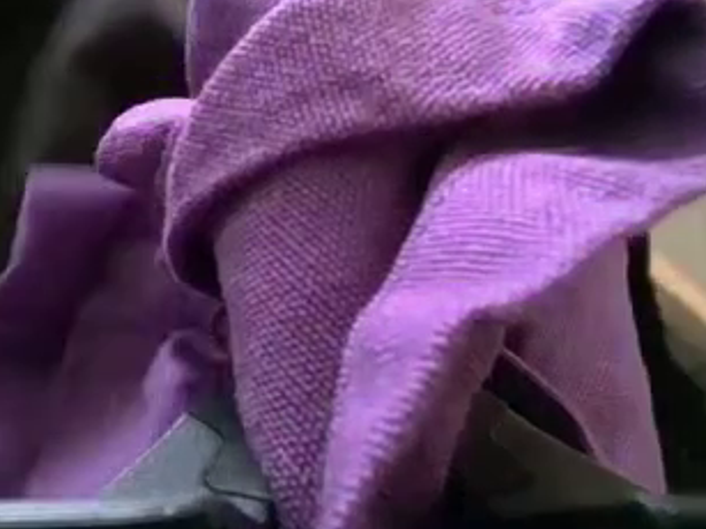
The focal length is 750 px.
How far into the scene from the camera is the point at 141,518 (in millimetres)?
35

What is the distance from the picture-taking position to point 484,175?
86 mm

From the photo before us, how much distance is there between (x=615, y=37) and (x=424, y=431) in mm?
50

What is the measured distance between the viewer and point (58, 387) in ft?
0.43

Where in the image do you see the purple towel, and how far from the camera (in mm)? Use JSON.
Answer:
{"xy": [433, 198], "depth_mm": 87}

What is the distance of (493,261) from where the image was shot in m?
0.08

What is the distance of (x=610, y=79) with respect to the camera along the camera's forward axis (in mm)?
89

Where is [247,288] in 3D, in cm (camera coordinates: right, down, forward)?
(-1.3, 0.3, 8.8)

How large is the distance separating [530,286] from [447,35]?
3.3cm

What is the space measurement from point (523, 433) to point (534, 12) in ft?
0.17

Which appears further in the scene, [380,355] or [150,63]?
[150,63]

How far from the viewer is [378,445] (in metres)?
0.07

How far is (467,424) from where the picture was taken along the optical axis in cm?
7.5

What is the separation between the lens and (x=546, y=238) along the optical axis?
0.264 feet

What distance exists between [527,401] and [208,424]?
0.05 meters

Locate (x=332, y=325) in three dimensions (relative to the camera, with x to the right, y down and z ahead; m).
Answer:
(-0.003, 0.007, 0.085)

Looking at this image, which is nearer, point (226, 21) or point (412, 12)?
point (412, 12)

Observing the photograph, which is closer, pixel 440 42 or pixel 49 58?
pixel 440 42
